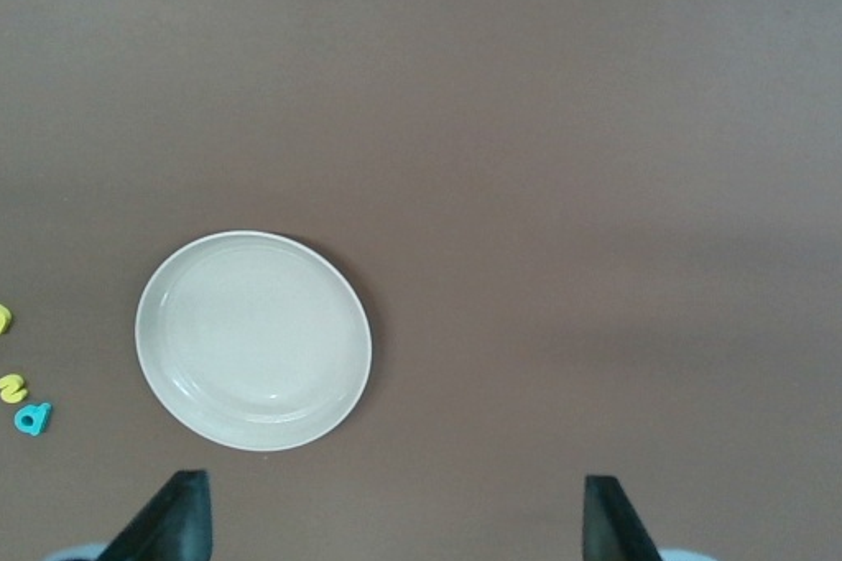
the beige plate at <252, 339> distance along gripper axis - 385 mm
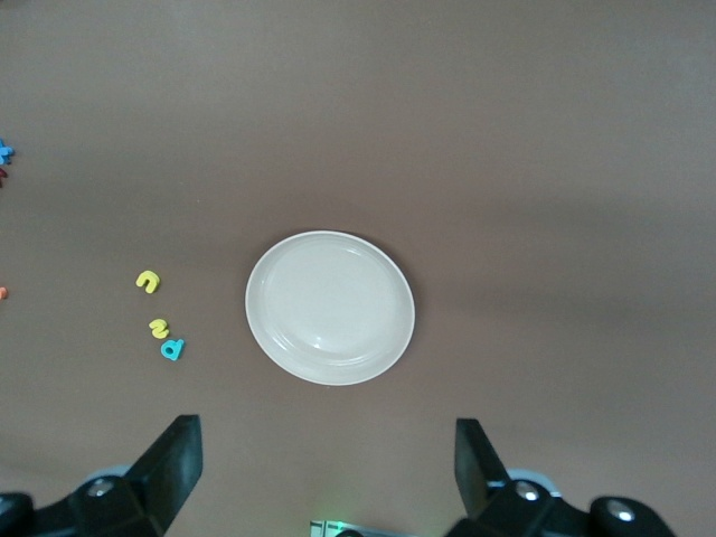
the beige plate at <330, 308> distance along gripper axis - 356 mm
